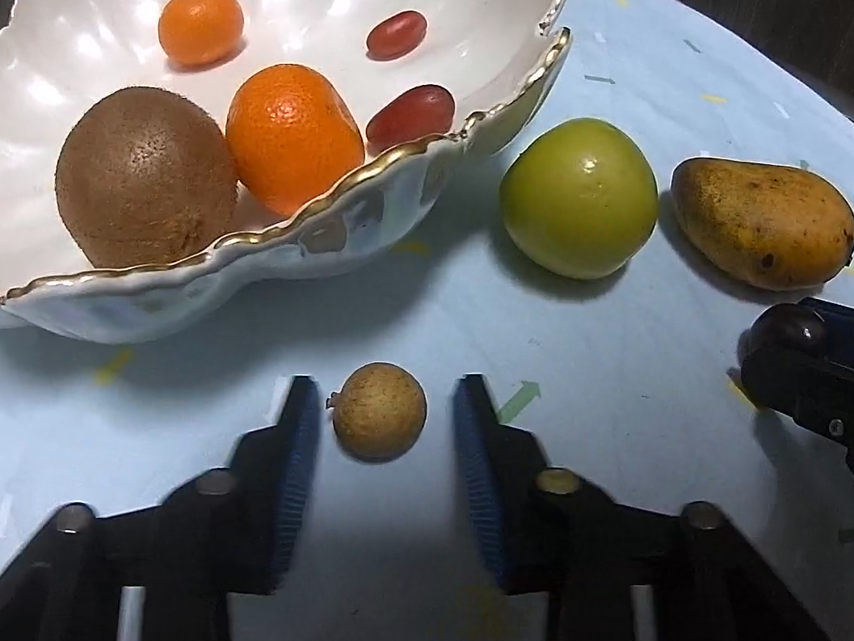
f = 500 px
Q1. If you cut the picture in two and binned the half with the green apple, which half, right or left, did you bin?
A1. right

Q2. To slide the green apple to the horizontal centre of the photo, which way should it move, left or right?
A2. left

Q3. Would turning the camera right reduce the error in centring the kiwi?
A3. no

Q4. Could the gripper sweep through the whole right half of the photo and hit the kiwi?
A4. no

